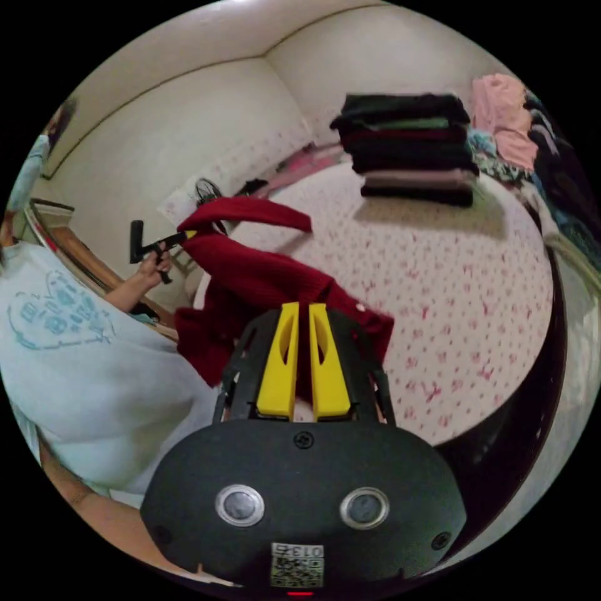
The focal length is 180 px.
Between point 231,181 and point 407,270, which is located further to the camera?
point 231,181

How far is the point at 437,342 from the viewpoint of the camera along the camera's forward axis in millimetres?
225

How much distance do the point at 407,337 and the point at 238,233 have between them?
3.106 ft

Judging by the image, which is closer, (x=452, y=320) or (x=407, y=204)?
(x=452, y=320)

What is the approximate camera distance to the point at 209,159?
158.5cm

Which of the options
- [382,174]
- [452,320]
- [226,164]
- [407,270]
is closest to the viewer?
[452,320]

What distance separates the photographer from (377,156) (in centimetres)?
36.1

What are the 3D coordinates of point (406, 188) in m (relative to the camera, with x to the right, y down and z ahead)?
(0.319, -0.358, 0.404)

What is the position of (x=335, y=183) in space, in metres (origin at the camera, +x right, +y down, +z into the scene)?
(0.169, -0.603, 0.729)

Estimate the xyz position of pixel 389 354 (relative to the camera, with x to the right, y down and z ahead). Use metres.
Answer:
(0.142, 0.076, 0.256)

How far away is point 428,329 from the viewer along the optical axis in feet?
0.797

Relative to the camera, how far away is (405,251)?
34.1 centimetres

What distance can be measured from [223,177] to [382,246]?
7.961ft

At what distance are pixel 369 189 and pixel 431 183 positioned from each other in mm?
215

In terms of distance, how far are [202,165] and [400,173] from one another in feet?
7.807

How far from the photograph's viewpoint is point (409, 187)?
0.397 m

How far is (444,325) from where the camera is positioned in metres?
0.232

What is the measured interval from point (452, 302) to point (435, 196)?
1.155 ft

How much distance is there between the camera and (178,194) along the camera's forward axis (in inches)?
61.72

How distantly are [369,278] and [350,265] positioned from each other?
6.6 centimetres

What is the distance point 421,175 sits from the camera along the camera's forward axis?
334mm

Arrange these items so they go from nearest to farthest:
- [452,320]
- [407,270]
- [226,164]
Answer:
[452,320] → [407,270] → [226,164]

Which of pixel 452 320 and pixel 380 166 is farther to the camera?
pixel 380 166
